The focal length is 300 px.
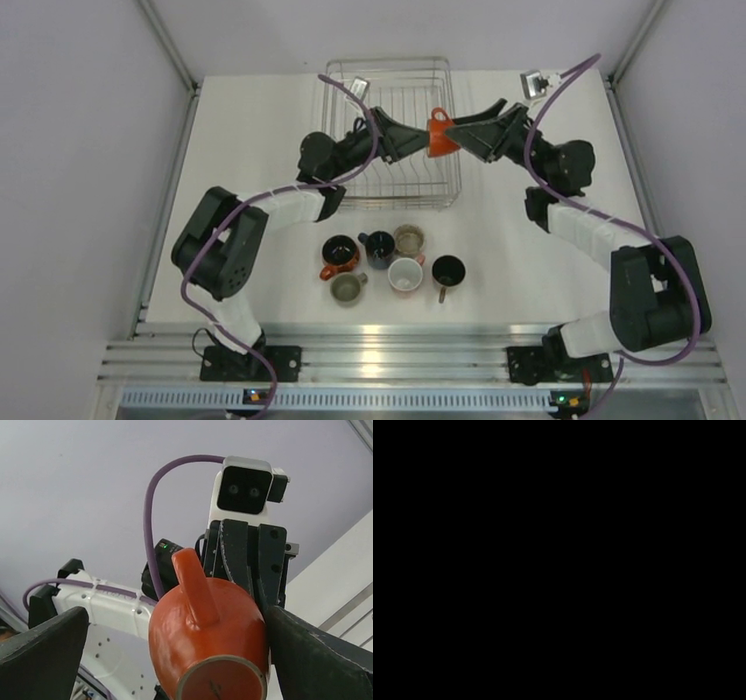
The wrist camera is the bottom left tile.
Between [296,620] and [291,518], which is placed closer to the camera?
[296,620]

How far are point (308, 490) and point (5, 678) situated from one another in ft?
2.761

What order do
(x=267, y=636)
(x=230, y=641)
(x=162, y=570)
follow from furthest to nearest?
(x=162, y=570) > (x=267, y=636) > (x=230, y=641)

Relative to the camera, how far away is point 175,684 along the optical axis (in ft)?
0.387

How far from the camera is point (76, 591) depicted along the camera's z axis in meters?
0.417

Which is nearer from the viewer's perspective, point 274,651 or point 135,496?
point 274,651

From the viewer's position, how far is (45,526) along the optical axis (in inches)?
31.78

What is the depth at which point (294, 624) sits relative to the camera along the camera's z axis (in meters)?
0.115

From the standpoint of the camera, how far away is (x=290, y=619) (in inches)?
4.78

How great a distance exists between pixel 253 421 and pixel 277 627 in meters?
0.739

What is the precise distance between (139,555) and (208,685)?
2.399 feet

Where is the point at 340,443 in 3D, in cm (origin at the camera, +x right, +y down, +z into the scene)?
(39.1, -29.6, 77.4)

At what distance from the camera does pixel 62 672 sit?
0.114 metres

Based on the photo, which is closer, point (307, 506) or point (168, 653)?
point (168, 653)

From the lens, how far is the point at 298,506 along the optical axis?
2.672ft

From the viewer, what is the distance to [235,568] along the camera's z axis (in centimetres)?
21.3

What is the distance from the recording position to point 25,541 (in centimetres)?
81.7

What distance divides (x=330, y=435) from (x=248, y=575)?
0.720 m

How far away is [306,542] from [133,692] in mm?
595

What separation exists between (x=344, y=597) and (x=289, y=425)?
44.5 cm

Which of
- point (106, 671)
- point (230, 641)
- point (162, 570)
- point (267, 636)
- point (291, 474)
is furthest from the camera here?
point (291, 474)

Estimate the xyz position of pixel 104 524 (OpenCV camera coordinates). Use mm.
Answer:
(-218, -95, 810)

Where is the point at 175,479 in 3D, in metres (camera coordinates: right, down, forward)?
(-0.027, -0.208, 0.788)
